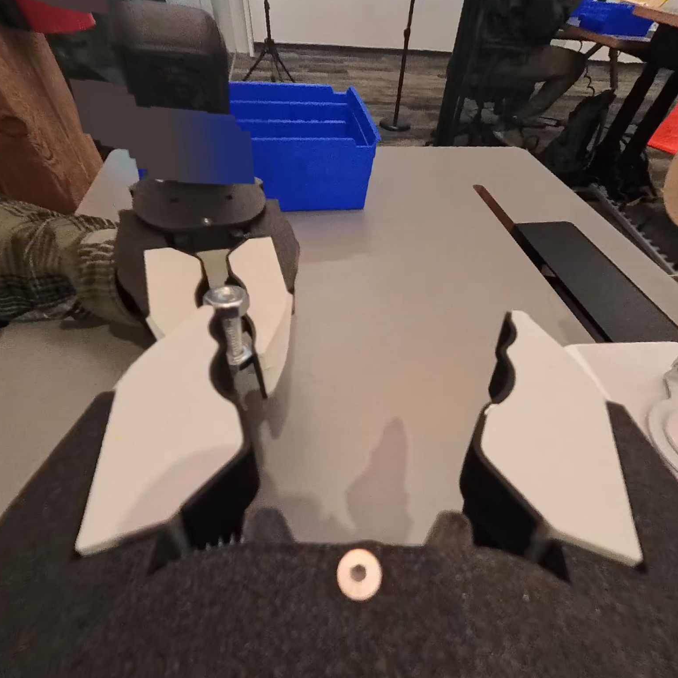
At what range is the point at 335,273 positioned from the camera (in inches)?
16.60

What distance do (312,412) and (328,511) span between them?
7.9 cm

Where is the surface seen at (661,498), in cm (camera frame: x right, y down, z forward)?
(5.8, 2.8, 6.1)

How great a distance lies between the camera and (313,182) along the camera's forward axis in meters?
0.467

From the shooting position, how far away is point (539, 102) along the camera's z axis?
6.772 feet

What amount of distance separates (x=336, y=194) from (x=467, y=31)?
3.032 feet

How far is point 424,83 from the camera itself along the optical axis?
3.603 m

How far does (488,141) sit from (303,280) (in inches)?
99.85

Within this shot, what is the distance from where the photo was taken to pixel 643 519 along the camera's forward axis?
0.190 ft

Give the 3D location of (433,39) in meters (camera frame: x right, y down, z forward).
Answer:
(1.182, -3.693, 4.171)

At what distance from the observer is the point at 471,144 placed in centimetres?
235.9

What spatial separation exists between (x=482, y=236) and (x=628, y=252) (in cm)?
20.7

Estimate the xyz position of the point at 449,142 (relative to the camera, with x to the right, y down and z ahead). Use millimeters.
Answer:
(392, -696, 1201)

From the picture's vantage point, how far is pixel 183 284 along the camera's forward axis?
0.619 ft

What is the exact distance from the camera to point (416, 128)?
2.774m

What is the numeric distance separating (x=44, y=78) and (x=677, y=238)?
8.758ft

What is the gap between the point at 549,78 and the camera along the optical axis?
1941 millimetres
